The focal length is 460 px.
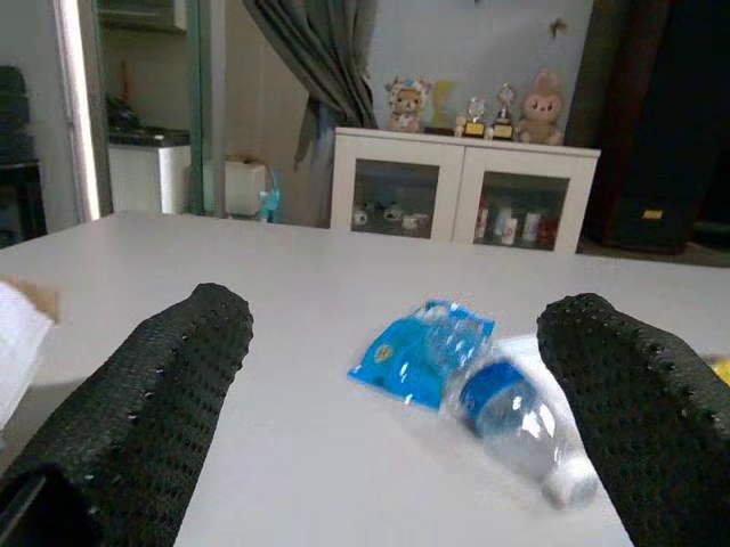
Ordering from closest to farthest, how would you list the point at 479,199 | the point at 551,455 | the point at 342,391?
1. the point at 551,455
2. the point at 342,391
3. the point at 479,199

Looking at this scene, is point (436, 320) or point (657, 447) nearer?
point (657, 447)

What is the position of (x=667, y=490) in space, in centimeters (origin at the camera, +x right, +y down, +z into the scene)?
(4.4, 3.2, 6.7)

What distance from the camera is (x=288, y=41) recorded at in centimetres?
148.2

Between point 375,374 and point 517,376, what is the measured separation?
114 mm

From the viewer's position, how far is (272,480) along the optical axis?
269 millimetres

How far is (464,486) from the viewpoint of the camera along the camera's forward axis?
0.920 feet

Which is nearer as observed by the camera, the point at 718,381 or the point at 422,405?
the point at 718,381

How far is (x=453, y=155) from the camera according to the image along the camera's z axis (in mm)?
1259

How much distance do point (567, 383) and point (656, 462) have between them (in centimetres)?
2.8

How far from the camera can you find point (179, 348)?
7.3 centimetres

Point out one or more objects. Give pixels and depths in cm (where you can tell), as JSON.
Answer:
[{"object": "blue wrapper", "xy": [426, 348], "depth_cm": 38.5}, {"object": "clear plastic bottle", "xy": [518, 426]}, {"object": "white cabinet", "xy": [462, 198], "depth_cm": 129.5}]

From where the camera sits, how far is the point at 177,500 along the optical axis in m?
0.07

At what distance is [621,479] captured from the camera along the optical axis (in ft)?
0.25

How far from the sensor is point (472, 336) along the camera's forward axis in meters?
0.40

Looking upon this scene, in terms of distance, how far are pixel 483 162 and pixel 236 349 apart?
1.25 meters

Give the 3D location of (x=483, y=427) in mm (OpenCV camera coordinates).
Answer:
(78, 103, 300)

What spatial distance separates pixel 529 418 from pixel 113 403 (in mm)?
272
